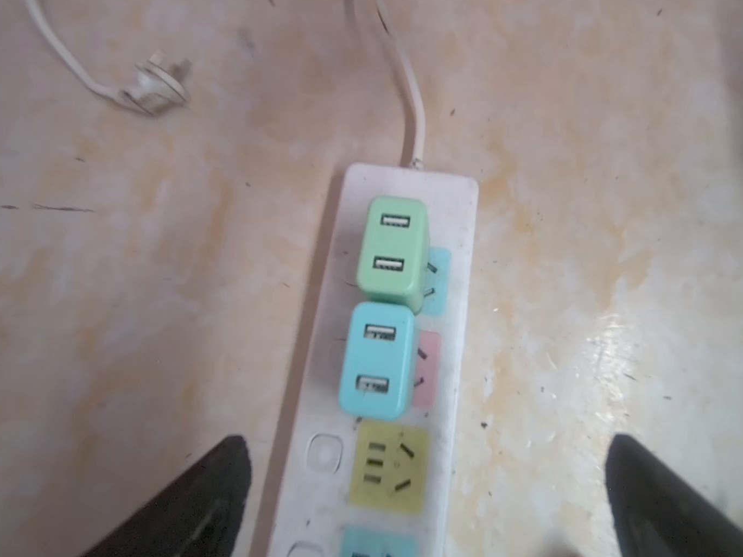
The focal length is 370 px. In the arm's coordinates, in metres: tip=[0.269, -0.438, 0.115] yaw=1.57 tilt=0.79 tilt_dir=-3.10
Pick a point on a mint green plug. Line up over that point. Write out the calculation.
Mint green plug: at (395, 242)
Going straight down, the gripper lands at: (433, 420)
Gap right in the image ≈ -0.014 m
Gap up in the image ≈ 0.068 m
Image right, in the arm's axes = (cos(yaw), sin(yaw)) = (cos(1.57), sin(1.57)) = (0.001, 1.000)
Image up, in the arm's axes = (-sin(yaw), cos(yaw)) = (-1.000, 0.001)
Move = gap right * image right + gap up * image up = -0.014 * (0.001, 1.000) + 0.068 * (-1.000, 0.001) = (-0.068, -0.014) m
New position = tip + move = (0.269, -0.438) + (-0.068, -0.014) = (0.201, -0.452) m
Length of the move = sqrt((-0.068)^2 + (-0.014)^2) = 0.069 m
Lined up to begin with (within 0.02 m)? 0.069 >= 0.02, so no
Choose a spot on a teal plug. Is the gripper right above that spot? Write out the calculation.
Teal plug: at (377, 378)
Going straight down, the gripper lands at: (433, 420)
Gap right in the image ≈ -0.020 m
Gap up in the image ≈ 0.018 m
Image right, in the arm's axes = (cos(yaw), sin(yaw)) = (cos(1.57), sin(1.57)) = (0.001, 1.000)
Image up, in the arm's axes = (-sin(yaw), cos(yaw)) = (-1.000, 0.001)
Move = gap right * image right + gap up * image up = -0.020 * (0.001, 1.000) + 0.018 * (-1.000, 0.001) = (-0.018, -0.020) m
New position = tip + move = (0.269, -0.438) + (-0.018, -0.020) = (0.251, -0.458) m
Length of the move = sqrt((-0.018)^2 + (-0.020)^2) = 0.027 m
Lined up (within 0.02 m)? 0.027 >= 0.02, so no
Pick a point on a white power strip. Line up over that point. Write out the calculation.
White power strip: at (319, 516)
Going straight down, the gripper lands at: (433, 420)
Gap right in the image ≈ -0.052 m
Gap up in the image ≈ -0.037 m
Image right, in the arm's axes = (cos(yaw), sin(yaw)) = (cos(1.57), sin(1.57)) = (0.001, 1.000)
Image up, in the arm's axes = (-sin(yaw), cos(yaw)) = (-1.000, 0.001)
Move = gap right * image right + gap up * image up = -0.052 * (0.001, 1.000) + (-0.037) * (-1.000, 0.001) = (0.037, -0.052) m
New position = tip + move = (0.269, -0.438) + (0.037, -0.052) = (0.306, -0.490) m
Length of the move = sqrt(0.037^2 + (-0.052)^2) = 0.064 m
Lined up to begin with (within 0.02 m)? 0.064 >= 0.02, so no
